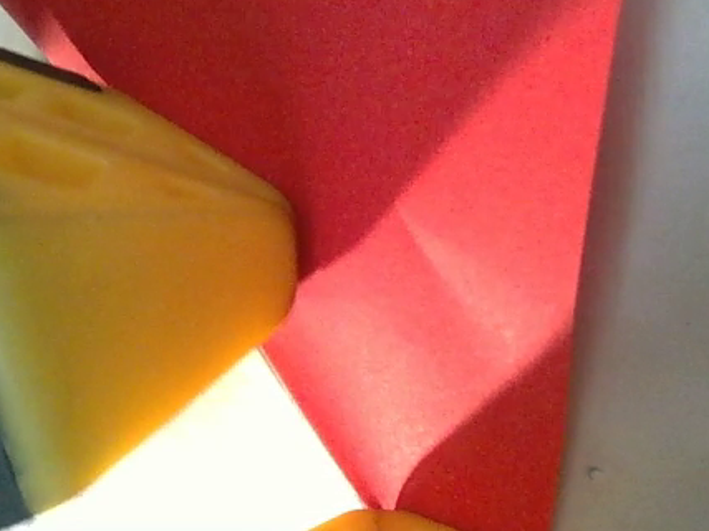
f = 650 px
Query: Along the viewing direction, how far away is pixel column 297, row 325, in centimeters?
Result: 8.8 centimeters
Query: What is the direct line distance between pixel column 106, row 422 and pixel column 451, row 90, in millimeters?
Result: 48 millimeters
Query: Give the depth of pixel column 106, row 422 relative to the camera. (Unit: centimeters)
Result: 6.7 centimeters
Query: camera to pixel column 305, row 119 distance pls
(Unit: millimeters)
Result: 75 millimeters
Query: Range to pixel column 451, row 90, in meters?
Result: 0.062 meters
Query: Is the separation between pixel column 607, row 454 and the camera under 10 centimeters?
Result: Yes
